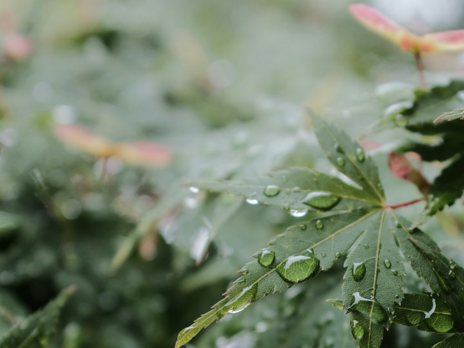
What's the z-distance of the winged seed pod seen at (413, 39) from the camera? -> approximately 16.2 cm
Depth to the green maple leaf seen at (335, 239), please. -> approximately 13.4 cm
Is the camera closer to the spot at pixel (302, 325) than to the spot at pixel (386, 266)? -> no
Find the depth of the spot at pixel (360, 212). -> approximately 14.0 cm
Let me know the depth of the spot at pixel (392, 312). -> approximately 12.3 cm
